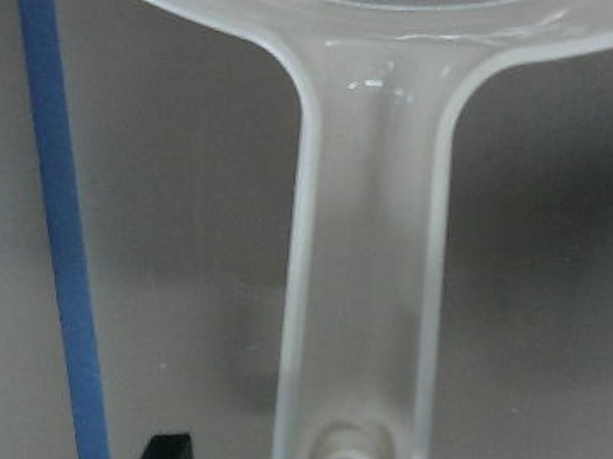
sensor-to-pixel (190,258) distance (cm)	23.7
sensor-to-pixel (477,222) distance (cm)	23.1
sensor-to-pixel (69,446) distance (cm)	25.1
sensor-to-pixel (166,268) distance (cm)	23.8
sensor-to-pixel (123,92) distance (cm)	22.8
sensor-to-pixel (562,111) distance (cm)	22.3
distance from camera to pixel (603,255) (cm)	23.1
